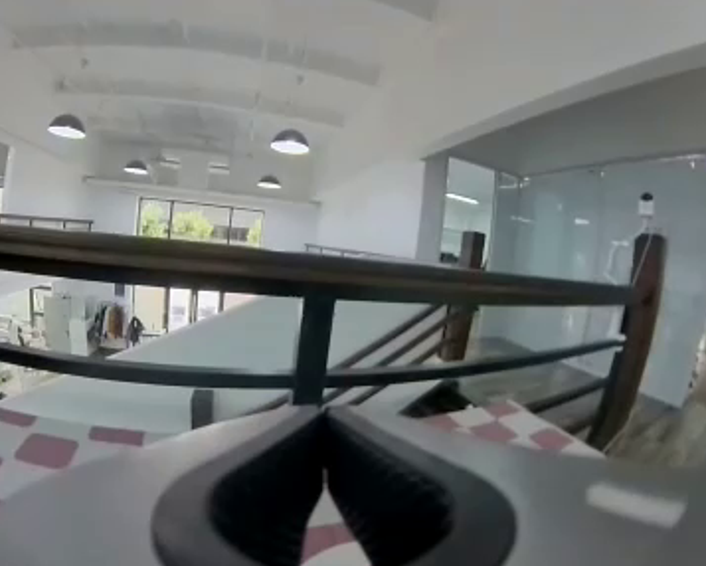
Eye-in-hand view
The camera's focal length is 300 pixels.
* **nearer to lens (the dark railing @ (267, 274) / the surface at (68, 56)):** dark railing @ (267, 274)
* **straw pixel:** Not found.
